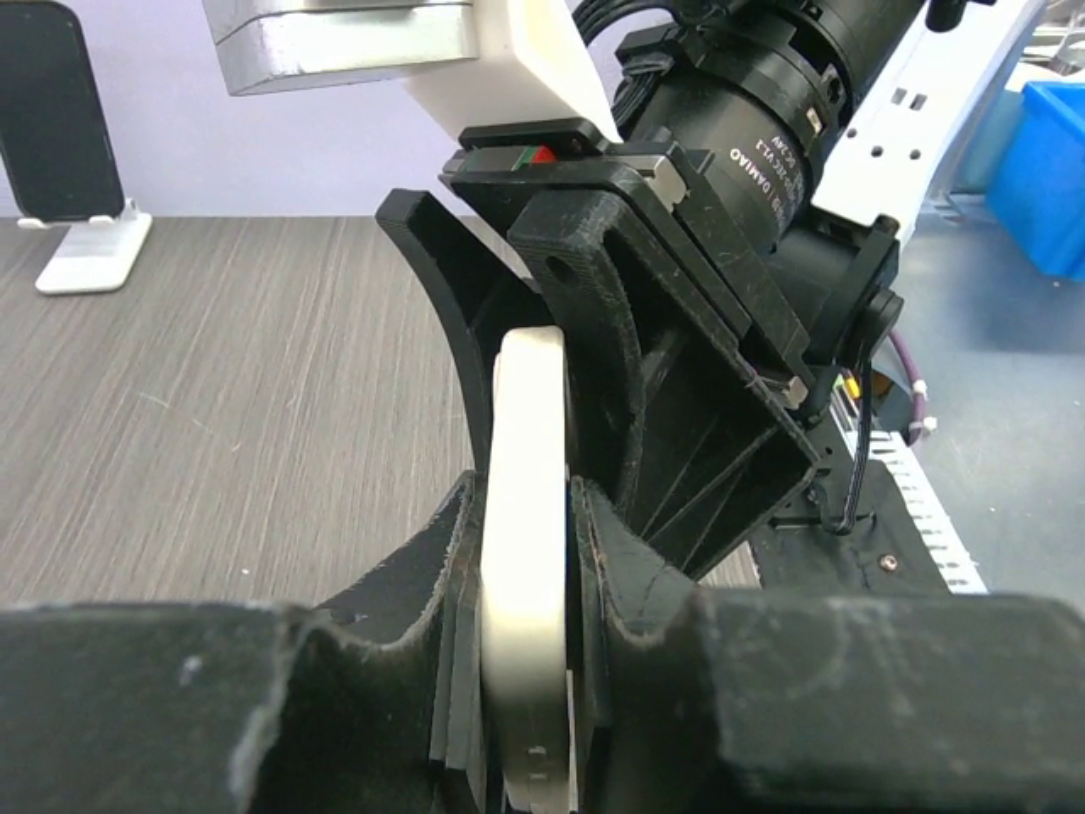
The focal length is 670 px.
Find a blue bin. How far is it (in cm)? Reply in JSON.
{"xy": [1038, 190], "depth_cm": 58.6}
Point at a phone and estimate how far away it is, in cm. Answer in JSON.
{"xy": [55, 134], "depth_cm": 49.2}
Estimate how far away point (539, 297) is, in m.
0.186
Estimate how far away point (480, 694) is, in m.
0.090
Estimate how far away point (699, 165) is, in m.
0.137
